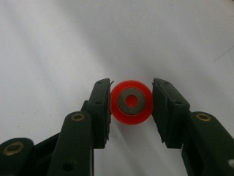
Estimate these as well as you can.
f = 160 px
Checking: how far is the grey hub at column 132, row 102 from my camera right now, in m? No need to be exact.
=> 0.09 m
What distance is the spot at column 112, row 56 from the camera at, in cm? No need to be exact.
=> 14 cm
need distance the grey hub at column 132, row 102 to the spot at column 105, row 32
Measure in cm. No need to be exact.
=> 9 cm
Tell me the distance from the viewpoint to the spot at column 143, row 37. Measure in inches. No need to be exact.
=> 6 in
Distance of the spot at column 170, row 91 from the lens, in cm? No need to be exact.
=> 8 cm
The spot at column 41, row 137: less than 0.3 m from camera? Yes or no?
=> yes
